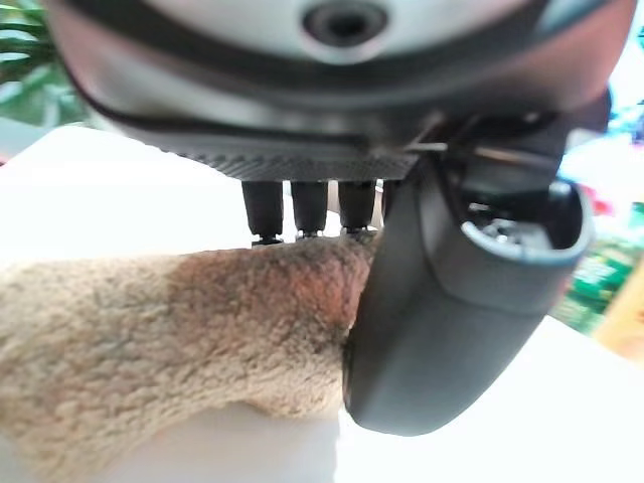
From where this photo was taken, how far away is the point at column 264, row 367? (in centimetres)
10.3 cm or so.
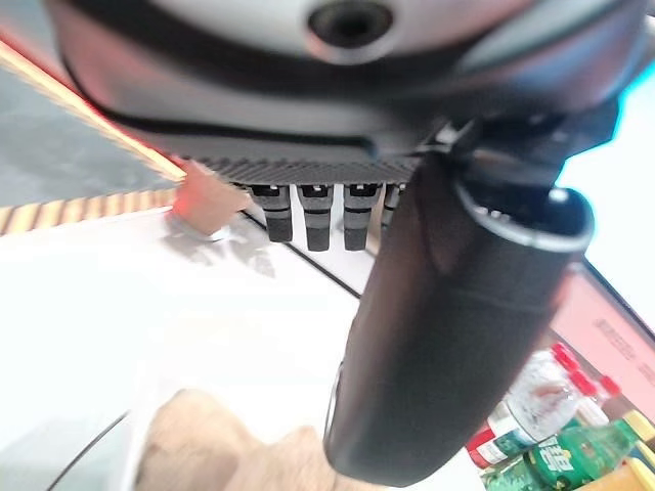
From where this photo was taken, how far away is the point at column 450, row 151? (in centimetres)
6.4 cm or so.
